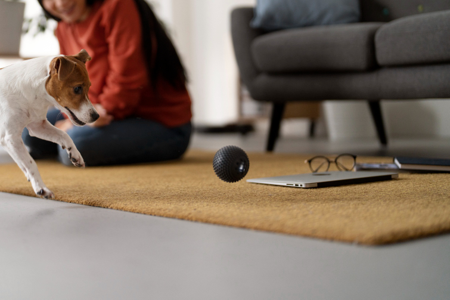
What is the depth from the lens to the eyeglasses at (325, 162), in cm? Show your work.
Edges: (305, 162), (356, 160)
True size parallel to the image plane ≈ 18.5 cm
Size in pixels = √((356 − 305)² + (162 − 160)²) = 51 px
Focal length ≈ 540 px
Depth = focal length × true size ÷ size in pixels = 540 × 18.5 ÷ 51 = 195.9 cm
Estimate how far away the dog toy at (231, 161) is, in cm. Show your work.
Edges: (230, 145), (230, 182)
True size parallel to the image plane ≈ 9.6 cm
Size in pixels = 182 − 145 = 37 px
Depth = focal length × true size ÷ size in pixels = 540 × 9.6 ÷ 37 = 140.1 cm
